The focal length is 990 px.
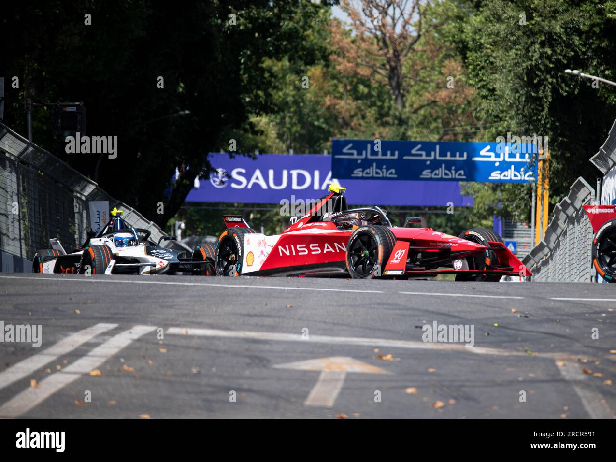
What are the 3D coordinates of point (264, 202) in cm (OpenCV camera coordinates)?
(-210, -136, 4756)

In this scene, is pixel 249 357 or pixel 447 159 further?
pixel 447 159

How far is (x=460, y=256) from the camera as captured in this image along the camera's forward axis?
1422cm

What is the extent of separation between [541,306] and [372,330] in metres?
2.32

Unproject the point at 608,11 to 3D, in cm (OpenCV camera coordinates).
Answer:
(922, -674, 3032)

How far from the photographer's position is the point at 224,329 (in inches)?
334

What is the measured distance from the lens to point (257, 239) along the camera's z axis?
15990 millimetres

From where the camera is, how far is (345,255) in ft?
48.9

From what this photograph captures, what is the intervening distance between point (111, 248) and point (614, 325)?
488 inches

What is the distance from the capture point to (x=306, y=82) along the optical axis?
1294 inches

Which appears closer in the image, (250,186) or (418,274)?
(418,274)

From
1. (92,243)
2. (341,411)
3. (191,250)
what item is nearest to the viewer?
(341,411)

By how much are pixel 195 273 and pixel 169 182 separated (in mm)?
21284

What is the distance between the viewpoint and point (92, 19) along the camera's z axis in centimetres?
2449

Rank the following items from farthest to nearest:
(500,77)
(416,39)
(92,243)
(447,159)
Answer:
(416,39) > (447,159) > (500,77) > (92,243)

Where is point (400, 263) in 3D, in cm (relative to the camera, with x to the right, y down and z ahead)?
(125, 43, 1335)

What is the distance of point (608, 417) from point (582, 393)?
0.52 meters

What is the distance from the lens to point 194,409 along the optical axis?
6295mm

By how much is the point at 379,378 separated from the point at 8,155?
1493cm

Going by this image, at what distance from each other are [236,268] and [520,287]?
565cm

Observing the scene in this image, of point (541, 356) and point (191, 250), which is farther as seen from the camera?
point (191, 250)

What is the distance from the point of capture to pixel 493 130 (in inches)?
1649

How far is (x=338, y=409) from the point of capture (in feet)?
20.7
